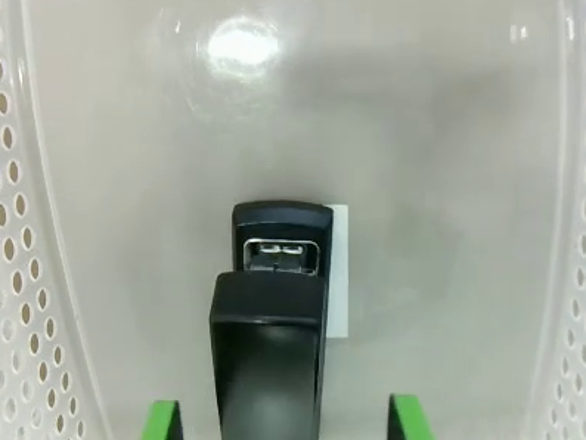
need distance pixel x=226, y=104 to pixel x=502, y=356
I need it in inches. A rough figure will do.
It comes to 5 inches.
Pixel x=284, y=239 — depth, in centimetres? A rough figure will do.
Around 17 centimetres.
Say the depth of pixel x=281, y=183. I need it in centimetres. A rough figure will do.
It's roughly 18 centimetres from the lens.
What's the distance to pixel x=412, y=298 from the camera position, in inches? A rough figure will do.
Around 7 inches.
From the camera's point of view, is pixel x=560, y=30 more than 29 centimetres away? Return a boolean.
False
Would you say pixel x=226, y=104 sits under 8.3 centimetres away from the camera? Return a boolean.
False
